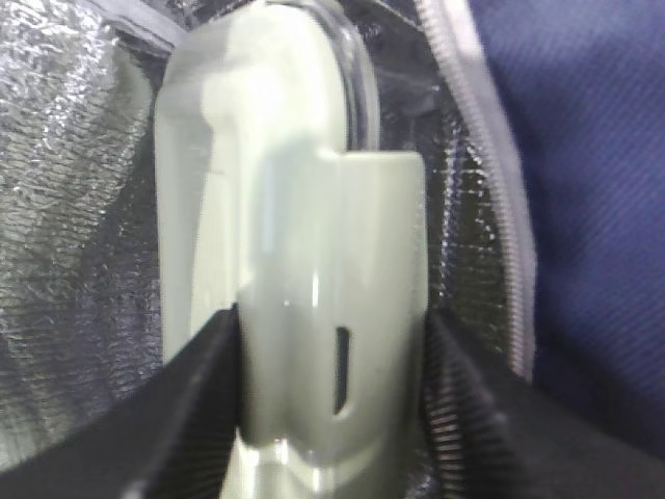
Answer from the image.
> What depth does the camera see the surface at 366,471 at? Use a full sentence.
Measured from the camera, the surface at 366,471 is 10.5 centimetres away.
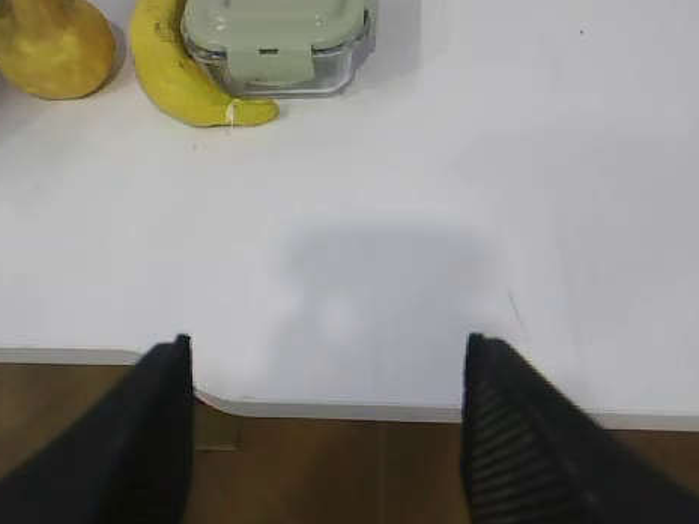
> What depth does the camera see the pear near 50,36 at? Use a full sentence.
Measured from the camera, the pear near 50,36 is 41.6 centimetres away.
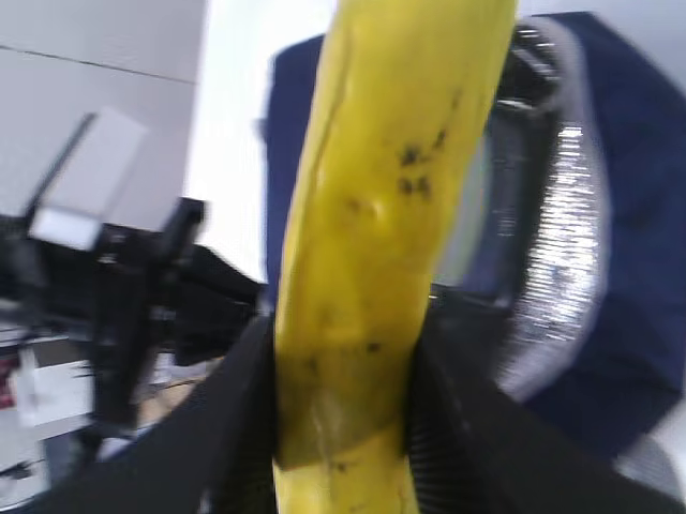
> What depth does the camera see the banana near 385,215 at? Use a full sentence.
Measured from the camera, the banana near 385,215 is 8.6 centimetres away.
